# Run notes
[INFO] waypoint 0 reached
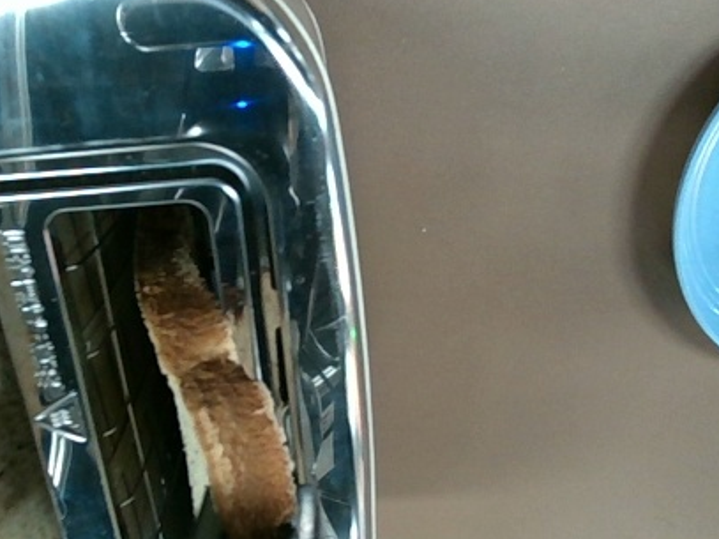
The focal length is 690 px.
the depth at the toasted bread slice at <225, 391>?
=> 14.1 centimeters
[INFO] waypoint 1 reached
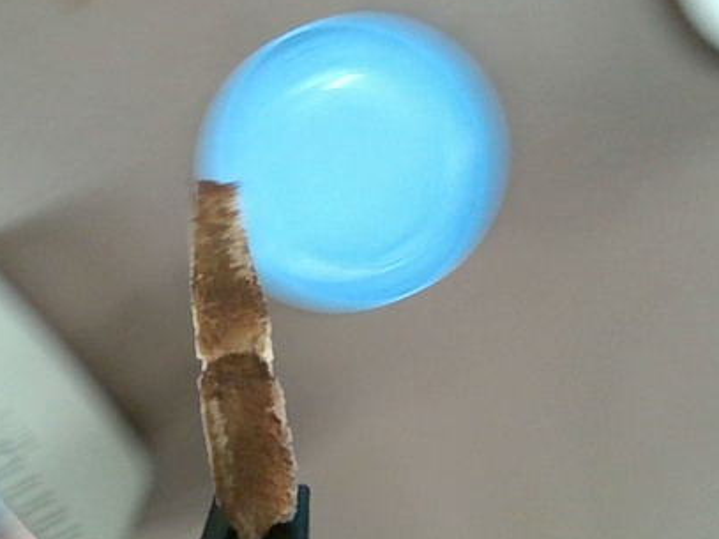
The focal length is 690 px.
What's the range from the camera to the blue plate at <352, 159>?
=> 48.2 centimeters
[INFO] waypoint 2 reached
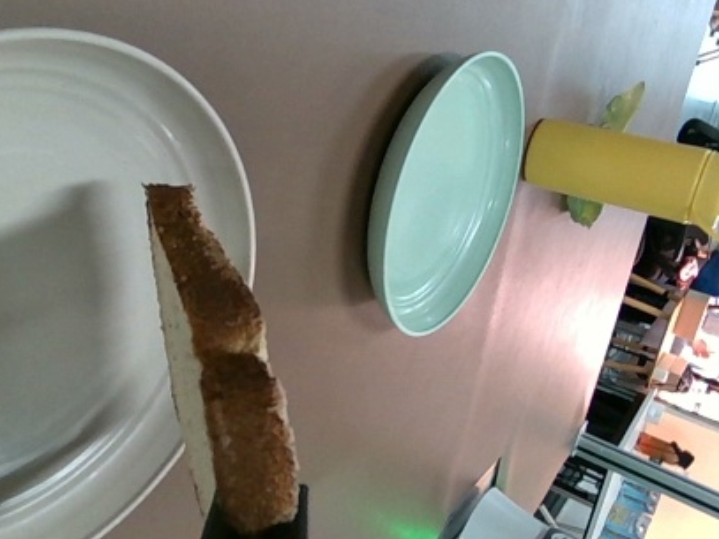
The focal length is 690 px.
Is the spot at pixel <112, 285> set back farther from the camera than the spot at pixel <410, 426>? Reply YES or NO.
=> NO
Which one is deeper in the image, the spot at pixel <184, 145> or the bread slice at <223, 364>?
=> The spot at pixel <184, 145>
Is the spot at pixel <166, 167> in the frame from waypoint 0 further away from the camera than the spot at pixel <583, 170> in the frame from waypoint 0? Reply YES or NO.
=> NO
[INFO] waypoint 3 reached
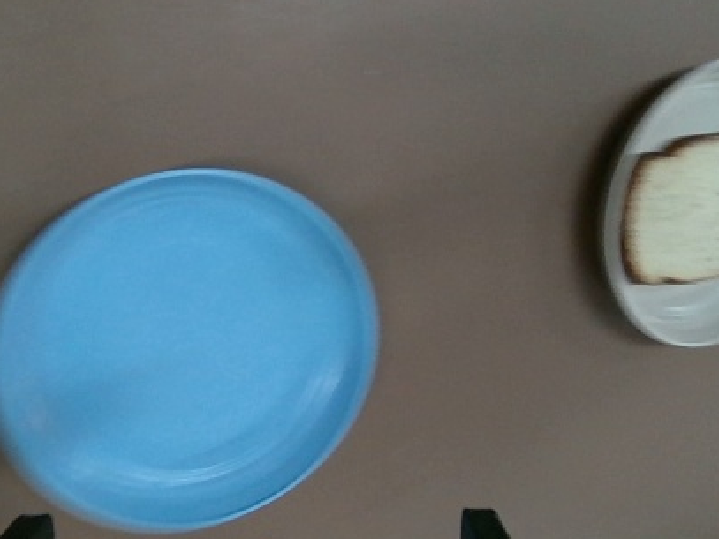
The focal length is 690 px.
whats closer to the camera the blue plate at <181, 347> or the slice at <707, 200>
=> The blue plate
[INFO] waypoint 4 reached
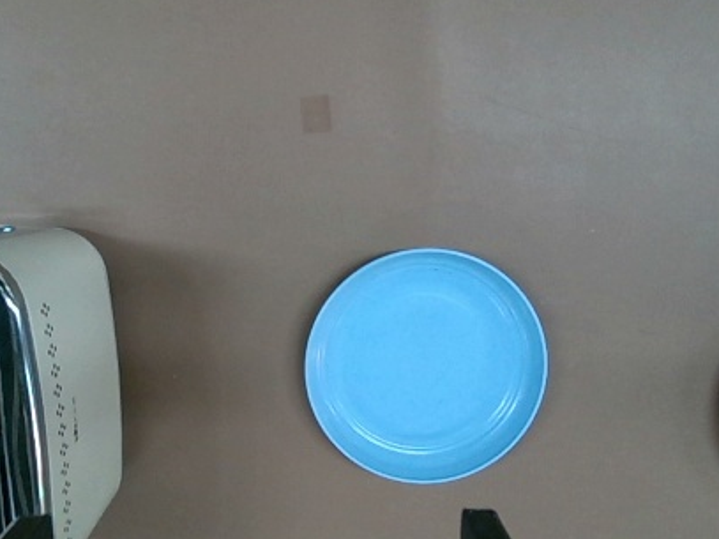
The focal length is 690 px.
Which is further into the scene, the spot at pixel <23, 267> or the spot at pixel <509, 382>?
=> The spot at pixel <509, 382>
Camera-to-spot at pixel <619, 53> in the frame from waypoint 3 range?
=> 44.0 centimeters
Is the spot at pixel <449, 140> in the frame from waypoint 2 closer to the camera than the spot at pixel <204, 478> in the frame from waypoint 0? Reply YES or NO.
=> NO
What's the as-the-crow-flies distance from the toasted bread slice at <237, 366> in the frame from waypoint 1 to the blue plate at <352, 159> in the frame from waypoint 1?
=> 35.7 centimeters
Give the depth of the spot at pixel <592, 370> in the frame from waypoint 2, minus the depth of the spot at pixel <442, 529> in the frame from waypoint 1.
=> 81.8 centimeters
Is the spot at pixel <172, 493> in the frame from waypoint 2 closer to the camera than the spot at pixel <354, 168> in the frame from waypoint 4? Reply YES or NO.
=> YES
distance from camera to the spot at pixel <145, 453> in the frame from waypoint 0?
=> 19.9 centimeters
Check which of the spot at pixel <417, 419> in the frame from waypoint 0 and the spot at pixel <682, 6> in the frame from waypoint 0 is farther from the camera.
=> The spot at pixel <417, 419> in the frame from waypoint 0
